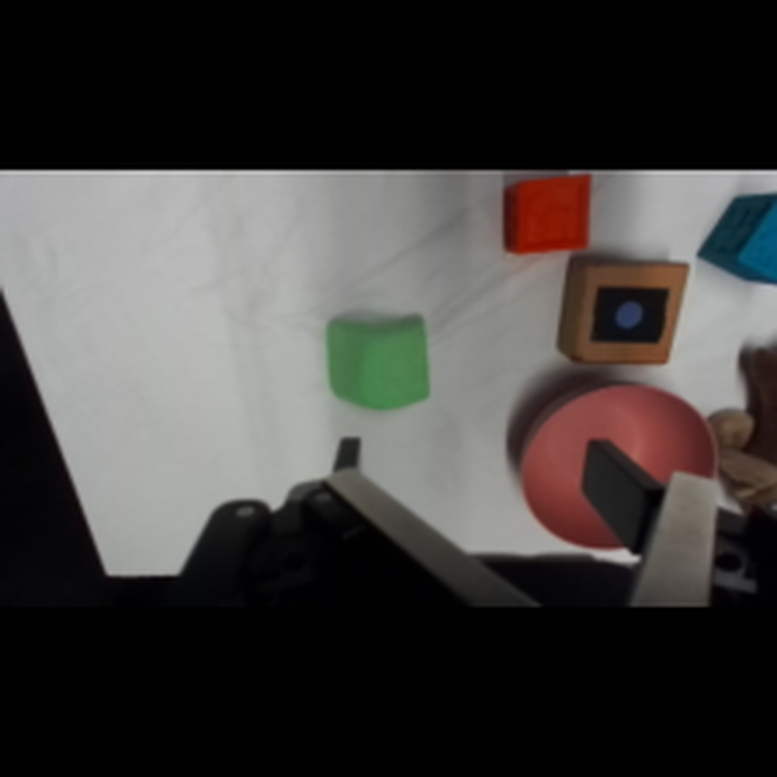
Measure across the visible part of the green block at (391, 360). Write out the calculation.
Actual size ≈ 10.0 cm
Edges: (327, 360), (428, 360)
Size in the image = 428 − 327 = 101 px
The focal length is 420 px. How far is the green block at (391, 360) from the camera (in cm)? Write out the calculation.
Distance from the camera = focal length × actual size ÷ size in the image = 420 × 10.0 ÷ 101 = 41.6 cm
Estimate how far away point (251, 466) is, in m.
0.48
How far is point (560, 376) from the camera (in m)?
0.43
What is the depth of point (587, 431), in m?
0.44
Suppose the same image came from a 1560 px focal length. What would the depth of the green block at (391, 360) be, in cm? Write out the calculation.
Distance from the camera = focal length × actual size ÷ size in the image = 1560 × 10.0 ÷ 101 = 154.5 cm
